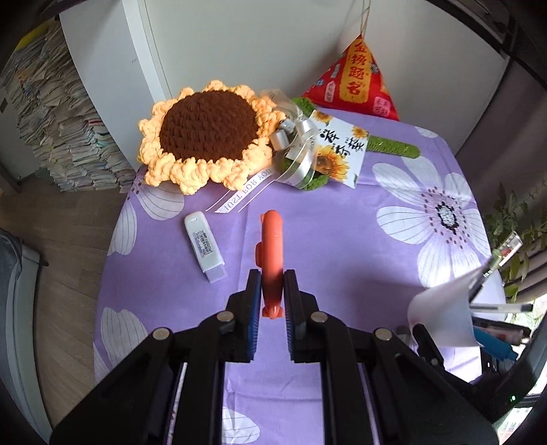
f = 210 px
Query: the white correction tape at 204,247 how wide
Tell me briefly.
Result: 2.5 centimetres or so.
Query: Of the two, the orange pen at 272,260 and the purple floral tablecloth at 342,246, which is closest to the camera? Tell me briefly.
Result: The orange pen, by the look of it.
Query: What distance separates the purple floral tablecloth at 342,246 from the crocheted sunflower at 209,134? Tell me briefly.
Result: Looks like 18.9 centimetres.
